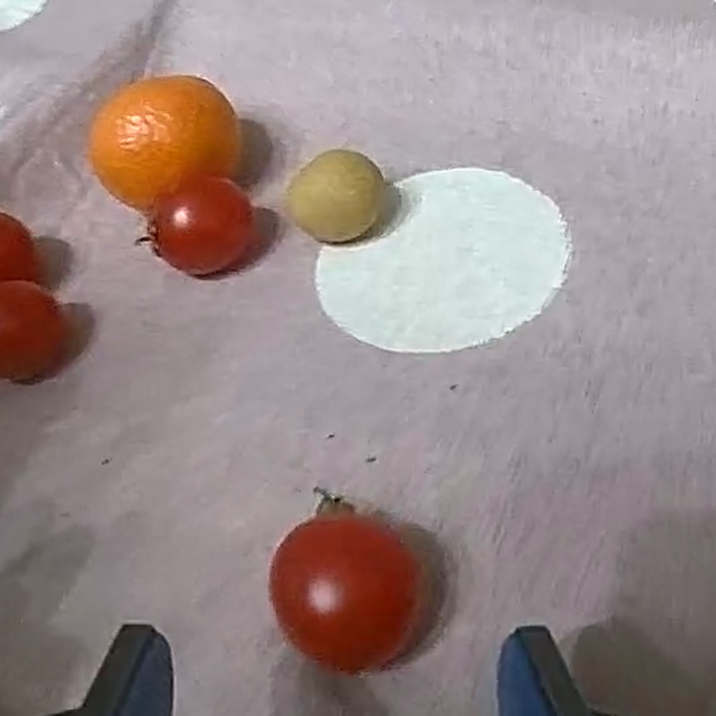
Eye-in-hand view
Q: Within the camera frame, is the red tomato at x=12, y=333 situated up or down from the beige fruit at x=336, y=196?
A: down
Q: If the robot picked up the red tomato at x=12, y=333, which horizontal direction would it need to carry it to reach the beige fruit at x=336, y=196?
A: right
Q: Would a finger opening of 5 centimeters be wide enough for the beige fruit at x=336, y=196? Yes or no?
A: yes
